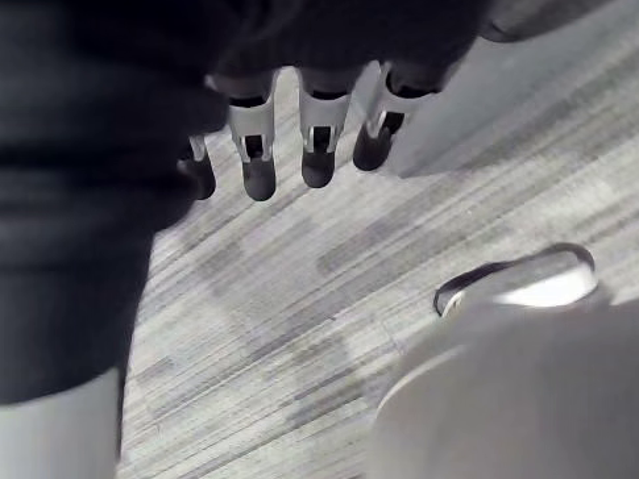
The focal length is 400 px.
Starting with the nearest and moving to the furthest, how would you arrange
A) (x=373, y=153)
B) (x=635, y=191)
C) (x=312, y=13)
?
1. (x=312, y=13)
2. (x=373, y=153)
3. (x=635, y=191)

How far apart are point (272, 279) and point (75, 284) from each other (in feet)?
2.132

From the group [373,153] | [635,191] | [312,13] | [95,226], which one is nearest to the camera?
[95,226]

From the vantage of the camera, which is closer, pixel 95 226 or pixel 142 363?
pixel 95 226

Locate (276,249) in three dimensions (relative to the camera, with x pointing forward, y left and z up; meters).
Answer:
(0.698, 0.077, -0.018)

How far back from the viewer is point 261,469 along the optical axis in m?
0.700

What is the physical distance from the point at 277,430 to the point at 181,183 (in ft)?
2.385

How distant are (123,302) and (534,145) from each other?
26.03 inches

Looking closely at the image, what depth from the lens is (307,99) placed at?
14.7 centimetres

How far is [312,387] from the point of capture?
684 mm

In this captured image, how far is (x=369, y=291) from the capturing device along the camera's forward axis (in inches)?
26.15

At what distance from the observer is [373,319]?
2.179 feet

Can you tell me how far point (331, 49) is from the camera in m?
0.089

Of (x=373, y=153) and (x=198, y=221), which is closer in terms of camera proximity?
(x=373, y=153)

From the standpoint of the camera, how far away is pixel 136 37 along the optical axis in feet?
0.163

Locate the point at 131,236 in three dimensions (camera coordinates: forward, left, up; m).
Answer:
(0.058, 0.029, 0.001)

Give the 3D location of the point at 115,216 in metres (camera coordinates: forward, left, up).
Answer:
(0.055, 0.029, 0.003)

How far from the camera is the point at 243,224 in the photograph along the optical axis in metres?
0.711

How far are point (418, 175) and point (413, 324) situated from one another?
233mm

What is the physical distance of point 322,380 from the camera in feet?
2.232

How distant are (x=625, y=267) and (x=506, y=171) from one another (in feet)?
0.683

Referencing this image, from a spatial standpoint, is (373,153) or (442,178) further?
(442,178)

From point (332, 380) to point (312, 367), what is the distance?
0.040 meters
